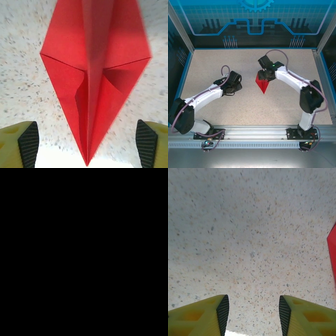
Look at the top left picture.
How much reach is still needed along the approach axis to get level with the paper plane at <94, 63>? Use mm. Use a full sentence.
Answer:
The along-axis distance from the fingertips to the paper plane at <94, 63> works out to 106 mm.
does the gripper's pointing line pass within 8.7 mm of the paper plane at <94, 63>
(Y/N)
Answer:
N
